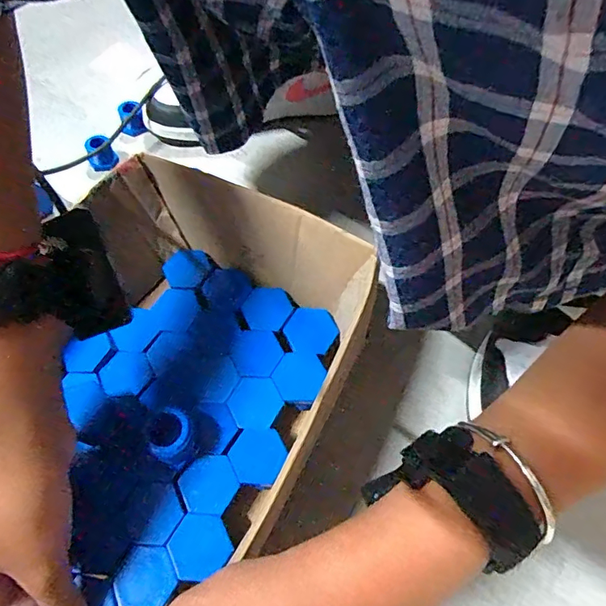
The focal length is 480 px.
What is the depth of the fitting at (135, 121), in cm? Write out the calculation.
Edge pixels: (126, 100), (136, 136)
Real size ≈ 4.0 cm
Size in pixels = √((136 − 126)² + (136 − 100)²) = 37 px
Depth = focal length × real size ÷ size in pixels = 480 × 4.0 ÷ 37 = 51.9 cm
